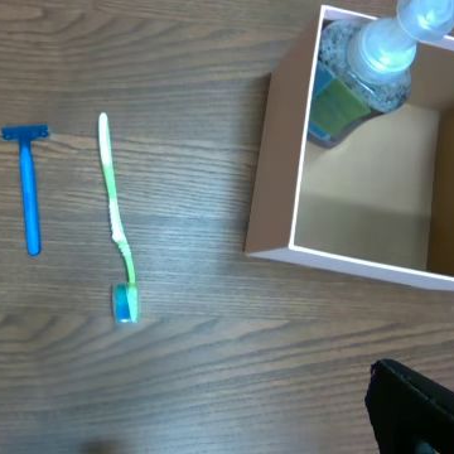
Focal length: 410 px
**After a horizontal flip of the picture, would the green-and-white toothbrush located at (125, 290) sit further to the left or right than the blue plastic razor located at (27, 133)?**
Left.

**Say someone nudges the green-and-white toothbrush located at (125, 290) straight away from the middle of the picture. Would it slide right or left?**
Left.

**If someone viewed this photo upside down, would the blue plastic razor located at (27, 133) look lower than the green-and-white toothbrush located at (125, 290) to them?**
Yes.

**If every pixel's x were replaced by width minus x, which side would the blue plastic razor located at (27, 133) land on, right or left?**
Right.

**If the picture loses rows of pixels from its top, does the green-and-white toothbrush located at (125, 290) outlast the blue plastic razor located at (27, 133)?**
Yes.

